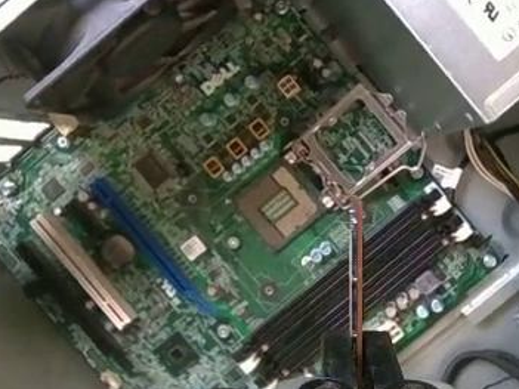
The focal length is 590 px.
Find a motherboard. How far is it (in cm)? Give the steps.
Position in the image: (175, 231)
Edges: (83, 355), (391, 108)
Span in the image = sqrt((391 - 83)**2 + (355 - 108)**2) = 395 px
Physical span ~ 24.6 cm
Distance = focal length * physical span / span in the image = 590 * 24.6 / 395 = 36.7 cm
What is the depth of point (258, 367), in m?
0.355
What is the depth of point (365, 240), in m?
0.358
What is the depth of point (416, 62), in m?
0.245
